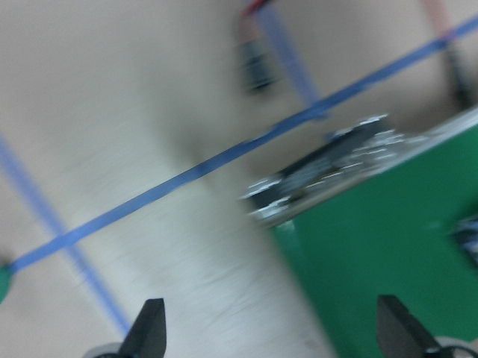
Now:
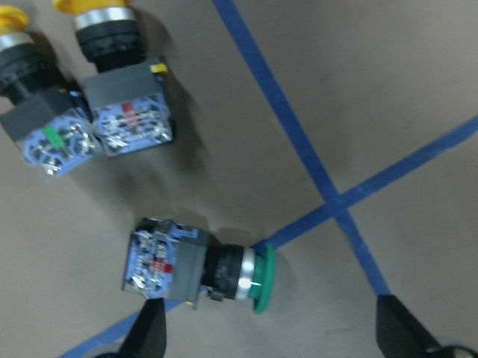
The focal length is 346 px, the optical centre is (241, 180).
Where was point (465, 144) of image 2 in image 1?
[164, 200]
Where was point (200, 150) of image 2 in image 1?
out of view
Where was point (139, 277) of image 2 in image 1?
out of view
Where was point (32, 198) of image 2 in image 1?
out of view
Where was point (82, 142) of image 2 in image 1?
out of view
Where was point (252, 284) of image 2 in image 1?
out of view
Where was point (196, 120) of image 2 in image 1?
out of view
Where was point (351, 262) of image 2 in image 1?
[80, 284]
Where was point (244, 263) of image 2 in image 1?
out of view
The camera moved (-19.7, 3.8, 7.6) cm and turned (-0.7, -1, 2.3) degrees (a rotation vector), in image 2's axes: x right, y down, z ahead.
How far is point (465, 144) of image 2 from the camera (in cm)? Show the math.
In image 1: (164, 200)
Lens distortion: small
With the camera's turn undone = (164, 200) rotated by (0.7, 1, -2.3) degrees = (171, 199)
Parallax in x = 171 - 465 = -294 px
Pixels from centre = 171 - 241 = -70 px
Depth = (focal length · move right - pixels from centre · move ahead) / parallax = (346 · (-19.7) - (-70) · 7.6) / (-294) = (-6816.2 - (-532)) / (-294) = -6284.2 / (-294) = 21.4 cm
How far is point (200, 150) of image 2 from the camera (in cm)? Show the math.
In image 1: out of view, so can't triangulate
Depth by eye ≈ 20.0 cm
